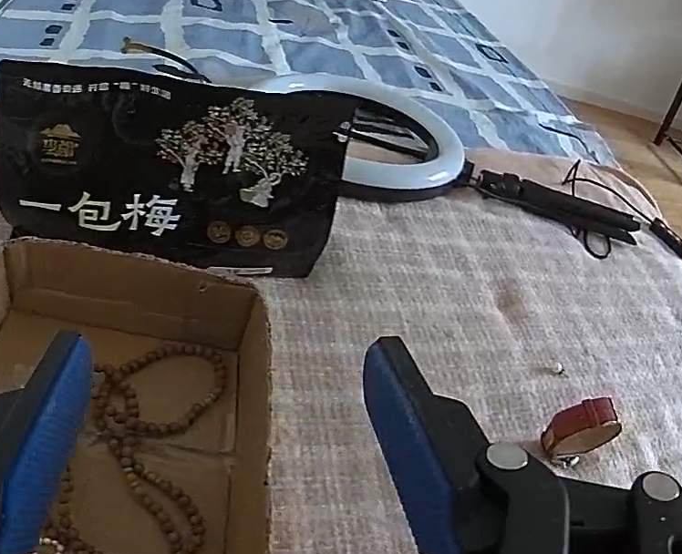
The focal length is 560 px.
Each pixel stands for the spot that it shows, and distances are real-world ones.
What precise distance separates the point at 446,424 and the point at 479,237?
0.46 m

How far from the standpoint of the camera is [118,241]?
1.208ft

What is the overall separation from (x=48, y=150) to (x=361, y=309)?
251mm

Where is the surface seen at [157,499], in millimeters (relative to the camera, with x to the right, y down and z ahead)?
(-92, 122, 273)

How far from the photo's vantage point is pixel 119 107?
1.045ft

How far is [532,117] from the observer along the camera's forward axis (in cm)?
84.5

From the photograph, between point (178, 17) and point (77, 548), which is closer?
point (77, 548)

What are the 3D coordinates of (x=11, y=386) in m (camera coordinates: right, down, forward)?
(-0.185, 0.069, 0.280)

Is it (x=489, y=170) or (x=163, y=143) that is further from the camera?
(x=489, y=170)

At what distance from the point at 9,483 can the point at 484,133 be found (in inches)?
30.02

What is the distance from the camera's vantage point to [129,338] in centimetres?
33.7

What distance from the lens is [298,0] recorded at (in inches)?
38.90

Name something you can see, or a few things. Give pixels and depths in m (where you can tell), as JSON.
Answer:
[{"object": "long brown bead necklace", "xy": [126, 433]}, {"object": "black snack bag", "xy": [169, 172], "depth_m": 0.354}, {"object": "shallow cardboard box", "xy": [254, 355], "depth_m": 0.310}, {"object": "red watch-like band", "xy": [583, 422]}]

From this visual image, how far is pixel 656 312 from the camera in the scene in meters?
0.53

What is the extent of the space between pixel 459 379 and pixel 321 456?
12.6cm

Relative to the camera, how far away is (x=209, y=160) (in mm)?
353

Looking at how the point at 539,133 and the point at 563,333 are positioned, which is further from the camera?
the point at 539,133

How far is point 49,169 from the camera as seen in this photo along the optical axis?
1.069 ft
